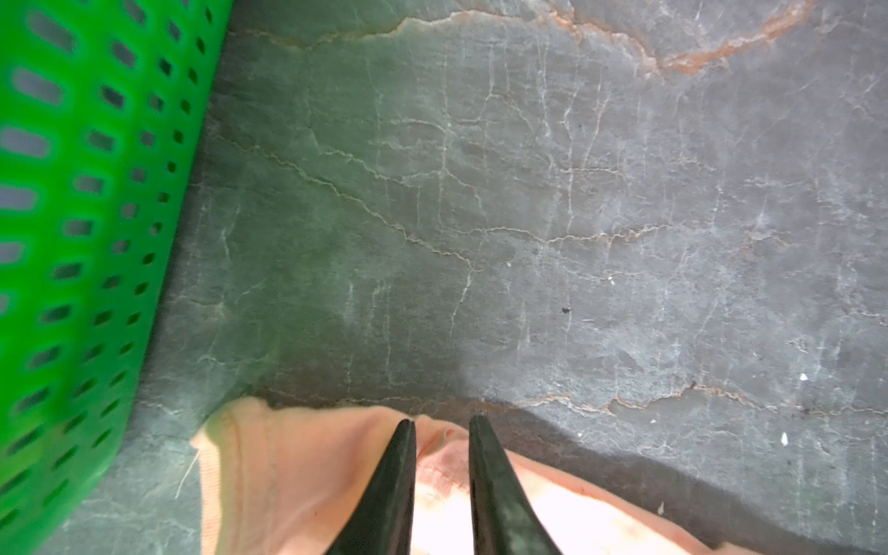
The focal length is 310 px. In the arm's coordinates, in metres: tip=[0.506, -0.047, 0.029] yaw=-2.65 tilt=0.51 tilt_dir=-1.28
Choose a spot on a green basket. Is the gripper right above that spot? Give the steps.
Green basket: at (109, 66)
Where the gripper would land: (438, 431)
Error right in the image ≈ -0.064 m
Error up in the image ≈ 0.084 m
Image right, in the arm's axes = (cos(yaw), sin(yaw)) = (cos(-2.65), sin(-2.65)) = (-0.882, -0.472)
Image up, in the arm's axes = (-sin(yaw), cos(yaw)) = (0.472, -0.882)
Move = error right × image right + error up × image up = -0.064 × (-0.882, -0.472) + 0.084 × (0.472, -0.882) = (0.096, -0.044) m
Goal = tip + move = (0.506, -0.047) + (0.096, -0.044) = (0.602, -0.091) m
Distance to move = √(0.096² + (-0.044)²) = 0.106 m
Lined up (within 0.02 m)? 0.106 ≥ 0.02, so no
